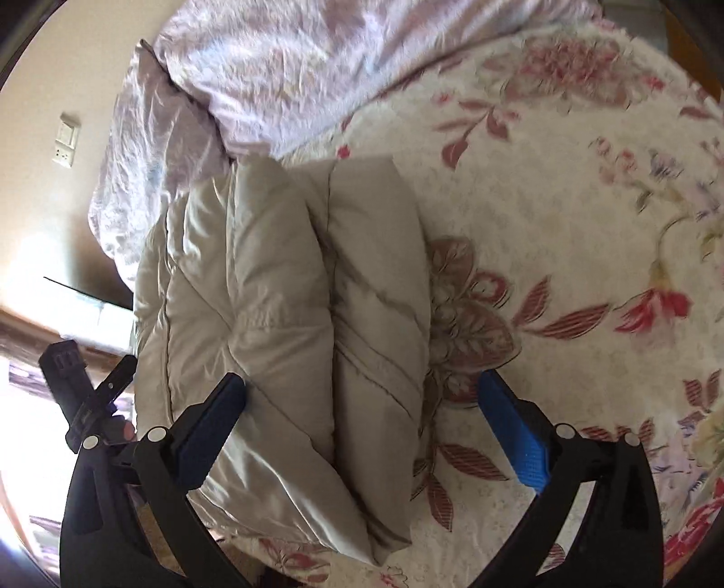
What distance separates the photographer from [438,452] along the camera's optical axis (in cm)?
13.4

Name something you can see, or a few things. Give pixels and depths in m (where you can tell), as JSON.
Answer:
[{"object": "folded jacket", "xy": [290, 317], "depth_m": 0.115}, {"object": "wall socket", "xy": [66, 140]}, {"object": "pillows", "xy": [272, 68], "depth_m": 0.251}, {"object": "bedspread", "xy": [566, 204], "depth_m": 0.126}]

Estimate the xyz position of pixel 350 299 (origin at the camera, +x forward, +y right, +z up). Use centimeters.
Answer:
(12.9, -0.5, -0.3)

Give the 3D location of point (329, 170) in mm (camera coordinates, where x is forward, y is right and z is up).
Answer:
(156, -19, 75)

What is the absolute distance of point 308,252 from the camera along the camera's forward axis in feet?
0.416

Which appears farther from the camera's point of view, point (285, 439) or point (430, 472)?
point (430, 472)

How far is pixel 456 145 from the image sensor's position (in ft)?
0.606

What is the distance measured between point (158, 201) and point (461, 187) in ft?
1.781

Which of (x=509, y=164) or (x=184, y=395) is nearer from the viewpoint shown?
(x=184, y=395)

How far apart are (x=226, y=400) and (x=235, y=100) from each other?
1.268 ft

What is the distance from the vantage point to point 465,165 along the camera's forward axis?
0.574 feet

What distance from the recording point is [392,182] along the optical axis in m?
0.147

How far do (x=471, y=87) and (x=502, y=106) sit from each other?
4.6 cm

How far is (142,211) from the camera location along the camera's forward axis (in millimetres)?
450

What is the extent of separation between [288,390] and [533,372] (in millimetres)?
118

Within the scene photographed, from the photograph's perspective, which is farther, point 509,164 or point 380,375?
point 509,164

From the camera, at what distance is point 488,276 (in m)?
0.147

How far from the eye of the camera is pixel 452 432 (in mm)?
134
